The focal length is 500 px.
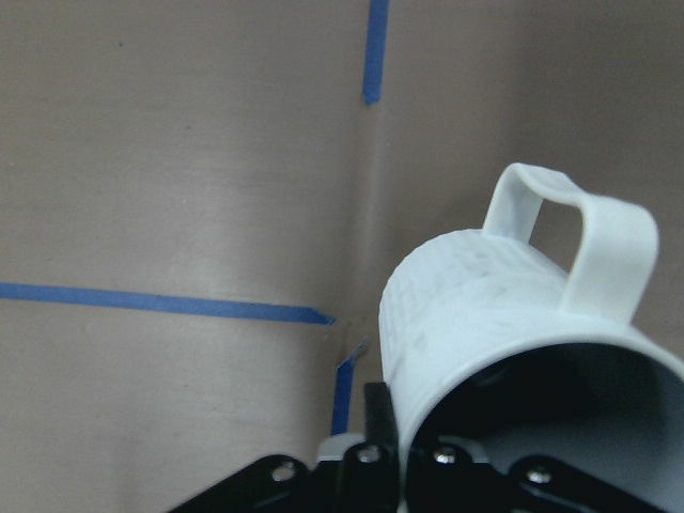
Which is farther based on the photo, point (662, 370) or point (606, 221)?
point (662, 370)

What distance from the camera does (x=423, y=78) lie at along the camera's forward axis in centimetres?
27.4

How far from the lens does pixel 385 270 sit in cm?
29.6

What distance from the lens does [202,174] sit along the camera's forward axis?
28.8 centimetres

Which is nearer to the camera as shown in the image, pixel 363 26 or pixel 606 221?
pixel 606 221

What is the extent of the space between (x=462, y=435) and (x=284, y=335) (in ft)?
0.452

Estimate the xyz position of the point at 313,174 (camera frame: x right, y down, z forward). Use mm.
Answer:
(-22, -46, 286)

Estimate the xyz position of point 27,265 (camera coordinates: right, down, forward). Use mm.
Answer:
(-196, 6, 301)

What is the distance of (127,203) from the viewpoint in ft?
0.958

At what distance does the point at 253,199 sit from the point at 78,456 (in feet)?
0.684

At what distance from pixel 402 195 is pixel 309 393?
0.136 meters

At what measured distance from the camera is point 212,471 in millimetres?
325

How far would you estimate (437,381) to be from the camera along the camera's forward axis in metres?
0.131

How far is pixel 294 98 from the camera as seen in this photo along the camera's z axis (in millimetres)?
278

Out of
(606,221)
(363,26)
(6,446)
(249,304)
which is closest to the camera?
(606,221)

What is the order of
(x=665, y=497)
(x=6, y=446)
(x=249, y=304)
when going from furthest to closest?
1. (x=6, y=446)
2. (x=249, y=304)
3. (x=665, y=497)

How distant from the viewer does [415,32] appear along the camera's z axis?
270 millimetres

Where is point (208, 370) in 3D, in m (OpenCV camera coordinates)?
(-0.089, 0.071, 0.312)

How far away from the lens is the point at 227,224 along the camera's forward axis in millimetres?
293

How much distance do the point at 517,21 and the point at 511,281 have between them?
0.572 ft

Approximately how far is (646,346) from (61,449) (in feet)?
1.126

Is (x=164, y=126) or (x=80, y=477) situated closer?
(x=164, y=126)

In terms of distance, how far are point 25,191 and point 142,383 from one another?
0.440 ft
